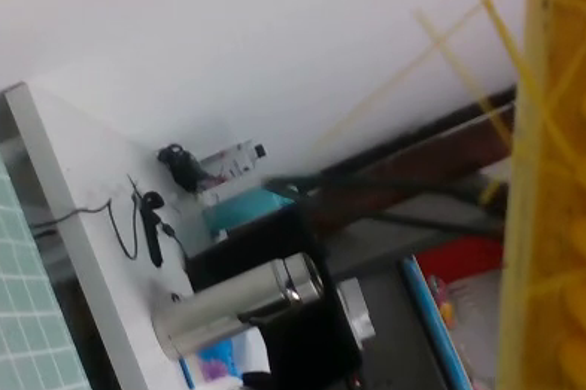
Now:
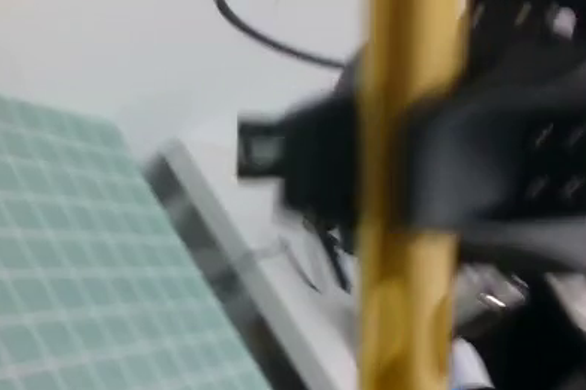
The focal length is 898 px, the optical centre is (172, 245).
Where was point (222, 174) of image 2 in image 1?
[62, 125]
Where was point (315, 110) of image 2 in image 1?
moved
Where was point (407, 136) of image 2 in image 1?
moved
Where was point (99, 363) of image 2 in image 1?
out of view
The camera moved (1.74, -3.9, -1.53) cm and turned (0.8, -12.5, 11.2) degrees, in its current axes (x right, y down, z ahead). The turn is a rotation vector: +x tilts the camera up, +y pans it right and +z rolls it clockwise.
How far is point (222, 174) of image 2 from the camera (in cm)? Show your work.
In image 1: (62, 125)
Lens distortion: small
With the camera's turn undone = (62, 125) rotated by (-0.8, 12.5, -11.2) degrees = (238, 143)
Shift in y = 143 - 174 = -31 px
Pixels from centre = 143 - 245 = -102 px
Depth = (focal length * move down - pixels from centre * move ahead) / shift = (898 * (-3.9) - (-102) * (-1.53)) / (-31) = (-3502.2 - 156.06) / (-31) = -3658.26 / (-31) = 118.0 cm
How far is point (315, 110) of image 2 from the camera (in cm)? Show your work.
In image 1: it moved, so can't triangulate
Estimated depth: about 21.0 cm
